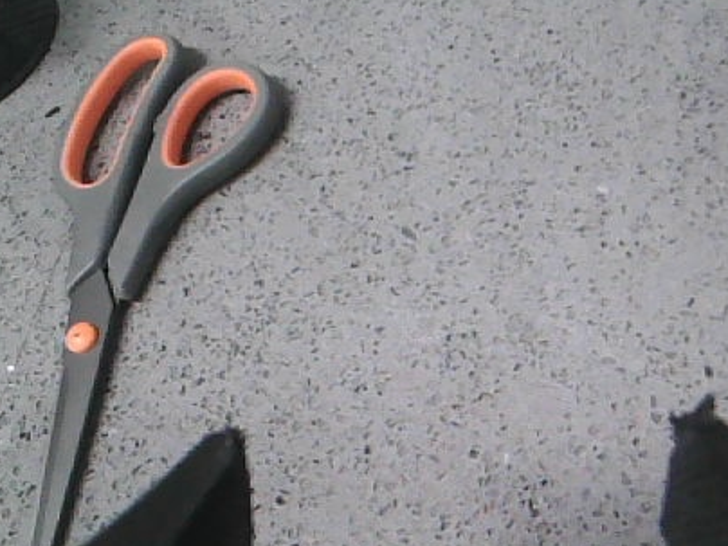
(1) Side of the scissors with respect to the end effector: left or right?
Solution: left
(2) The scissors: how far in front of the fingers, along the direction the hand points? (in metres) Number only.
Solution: 0.185
